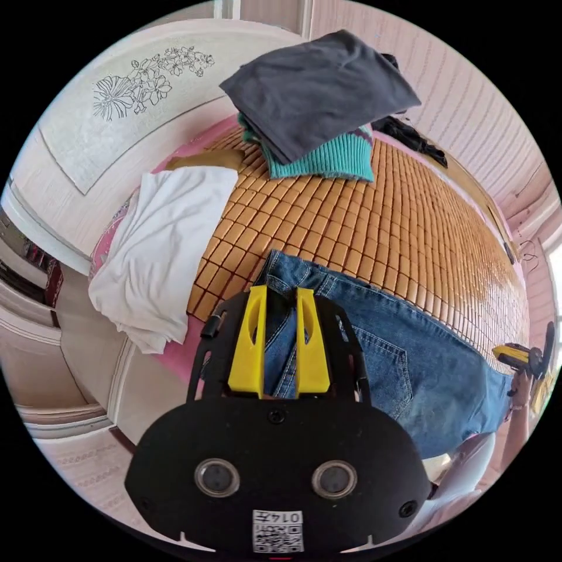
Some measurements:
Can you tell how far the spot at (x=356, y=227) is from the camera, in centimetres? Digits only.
31.2
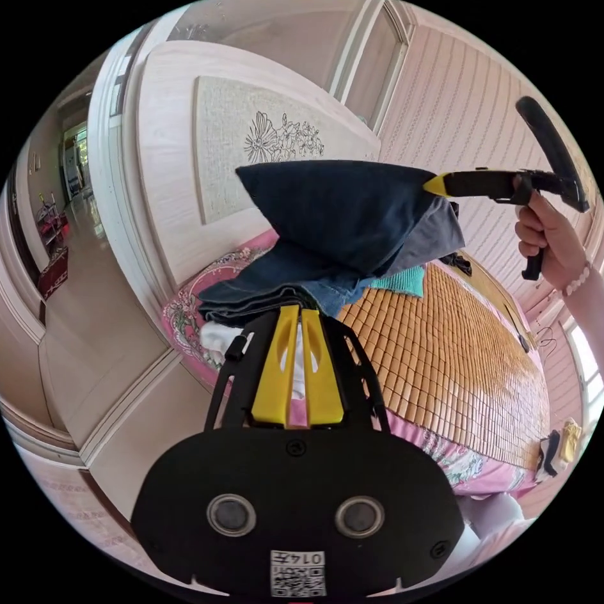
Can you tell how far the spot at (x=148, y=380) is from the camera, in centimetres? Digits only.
70.9
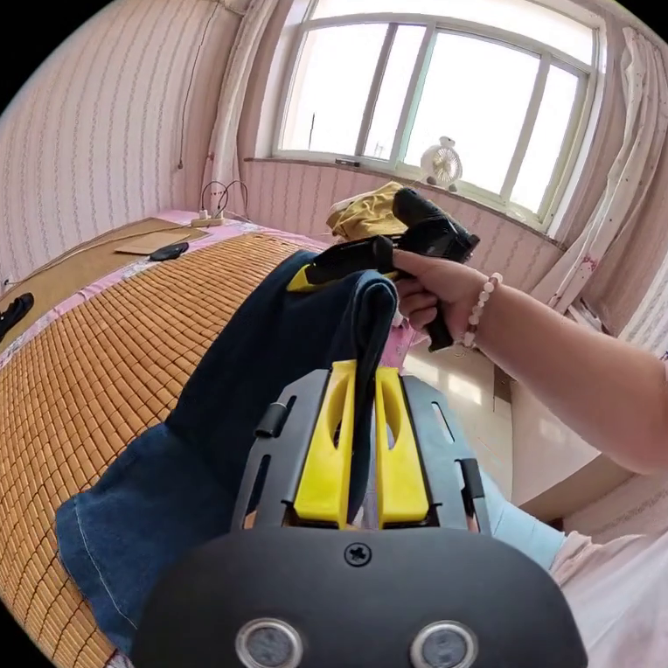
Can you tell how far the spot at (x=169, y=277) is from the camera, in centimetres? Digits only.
87.2
